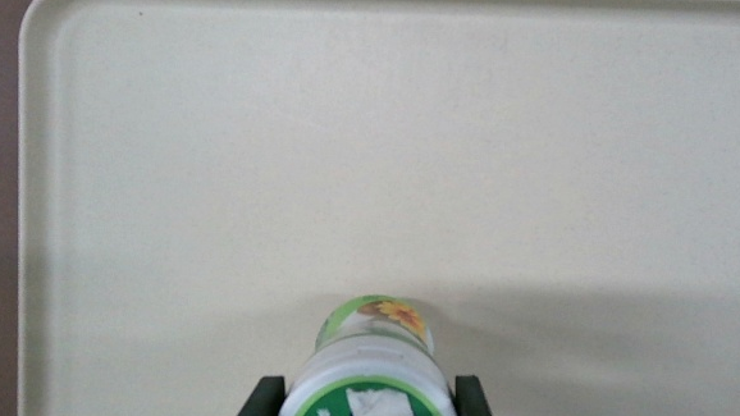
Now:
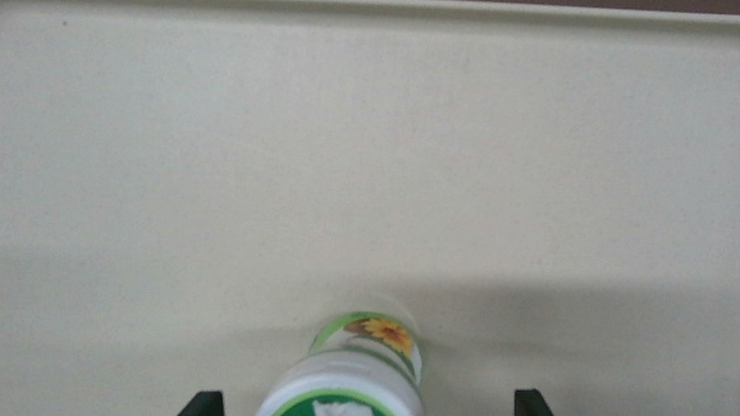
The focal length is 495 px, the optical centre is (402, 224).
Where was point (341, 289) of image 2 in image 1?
[388, 252]
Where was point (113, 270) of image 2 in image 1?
[183, 236]
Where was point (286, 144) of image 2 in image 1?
[338, 119]
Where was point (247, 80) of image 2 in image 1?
[304, 61]
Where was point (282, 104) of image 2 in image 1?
[335, 83]
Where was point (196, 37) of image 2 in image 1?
[257, 24]
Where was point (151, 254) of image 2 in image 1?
[217, 220]
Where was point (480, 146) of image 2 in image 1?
[517, 120]
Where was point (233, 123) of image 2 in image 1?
[291, 101]
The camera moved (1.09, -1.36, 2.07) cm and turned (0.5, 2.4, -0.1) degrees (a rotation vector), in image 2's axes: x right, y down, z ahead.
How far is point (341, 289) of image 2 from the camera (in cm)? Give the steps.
In image 1: (388, 252)
Lens distortion: small
With the camera's turn undone = (388, 252) rotated by (-0.5, -2.4, 0.1) degrees = (367, 256)
Shift in y = 256 - 289 = -33 px
Pixels from centre = 256 - 224 = 32 px
Depth = (focal length · move down - pixels from centre · move ahead) / shift = (495 · (-1.36) - 32 · 2.07) / (-33) = (-673.2 - 66.24) / (-33) = -739.44 / (-33) = 22.4 cm
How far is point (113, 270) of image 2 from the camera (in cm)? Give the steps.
In image 1: (183, 236)
Lens distortion: small
With the camera's turn undone = (183, 236) rotated by (-0.5, -2.4, 0.1) degrees = (158, 240)
Shift in x = 158 - 113 = 45 px
Pixels from centre = 158 - 402 = -244 px
Depth = (focal length · move right - pixels from centre · move ahead) / shift = (495 · 1.09 - (-244) · 2.07) / 45 = (539.55 - (-505.08)) / 45 = 1044.63 / 45 = 23.2 cm
